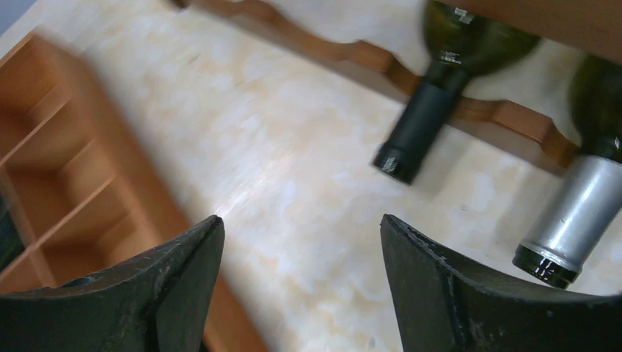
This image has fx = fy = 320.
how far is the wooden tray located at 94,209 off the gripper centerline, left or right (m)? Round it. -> 0.16 left
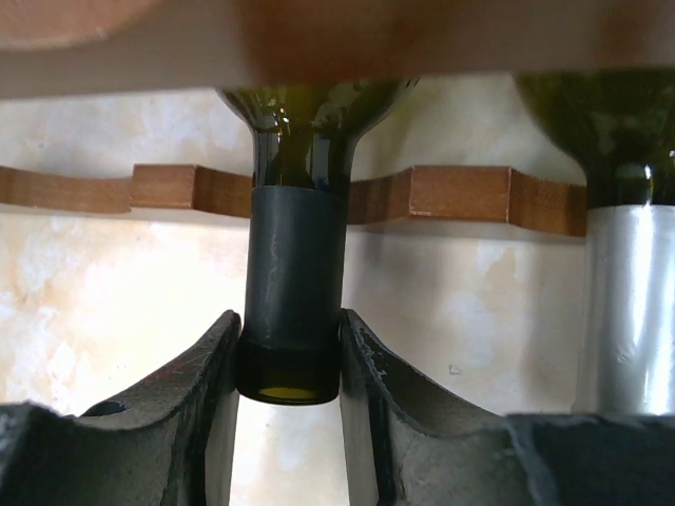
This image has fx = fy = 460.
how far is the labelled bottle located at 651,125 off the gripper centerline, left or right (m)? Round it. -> 0.08 right
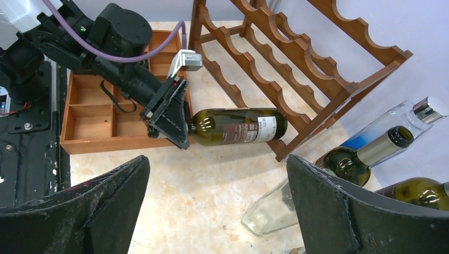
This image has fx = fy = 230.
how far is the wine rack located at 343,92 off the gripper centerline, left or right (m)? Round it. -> 0.20 right
